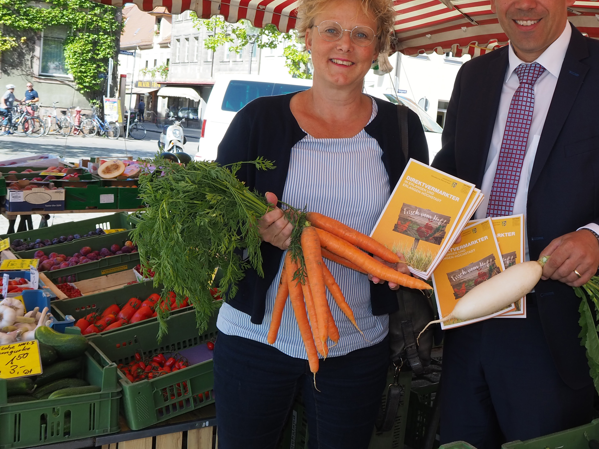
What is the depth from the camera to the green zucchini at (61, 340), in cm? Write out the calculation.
Opposite edges: (34, 333), (87, 347)
Physical size across the line of sight ≈ 23.5 cm
Size in pixels = √((87 - 34)² + (347 - 333)²) = 55 px
Focal length ≈ 580 px
Distance = focal length · physical size / size in pixels = 580 · 23.5 / 55 = 247.8 cm
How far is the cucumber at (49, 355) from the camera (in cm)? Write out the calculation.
Opposite edges: (43, 343), (43, 366)
Physical size across the line of sight ≈ 9.7 cm
Size in pixels = 366 - 343 = 23 px
Distance = focal length · physical size / size in pixels = 580 · 9.7 / 23 = 244.6 cm
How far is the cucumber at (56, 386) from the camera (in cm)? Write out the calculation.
Opposite edges: (33, 395), (83, 379)
Physical size across the line of sight ≈ 21.2 cm
Size in pixels = √((83 - 33)² + (395 - 379)²) = 52 px
Distance = focal length · physical size / size in pixels = 580 · 21.2 / 52 = 236.5 cm
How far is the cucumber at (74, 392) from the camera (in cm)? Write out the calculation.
Opposite edges: (49, 395), (100, 388)
Physical size across the line of sight ≈ 19.9 cm
Size in pixels = √((100 - 49)² + (395 - 388)²) = 51 px
Distance = focal length · physical size / size in pixels = 580 · 19.9 / 51 = 226.3 cm
